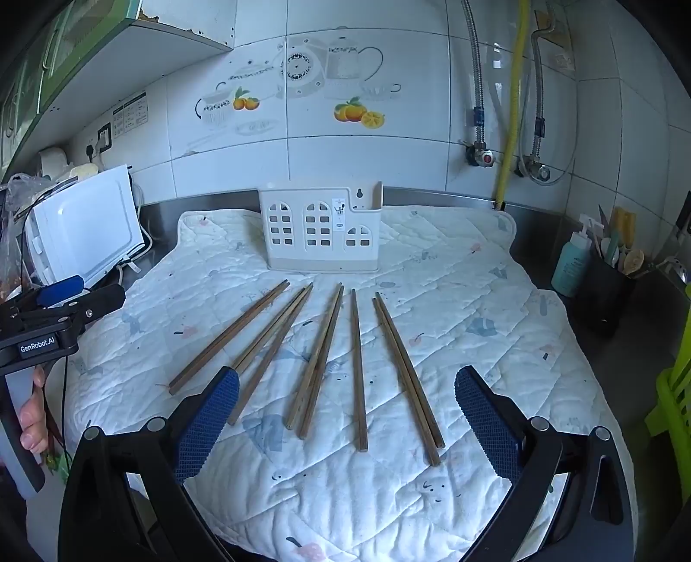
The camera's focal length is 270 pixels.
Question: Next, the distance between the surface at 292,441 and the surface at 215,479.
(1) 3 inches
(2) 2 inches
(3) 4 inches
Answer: (1) 3 inches

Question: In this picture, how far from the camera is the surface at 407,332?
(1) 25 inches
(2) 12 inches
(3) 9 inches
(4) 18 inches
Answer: (2) 12 inches

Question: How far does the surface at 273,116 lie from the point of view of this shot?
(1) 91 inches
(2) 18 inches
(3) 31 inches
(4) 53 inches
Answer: (2) 18 inches

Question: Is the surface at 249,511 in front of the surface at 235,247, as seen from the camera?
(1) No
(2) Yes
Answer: (2) Yes

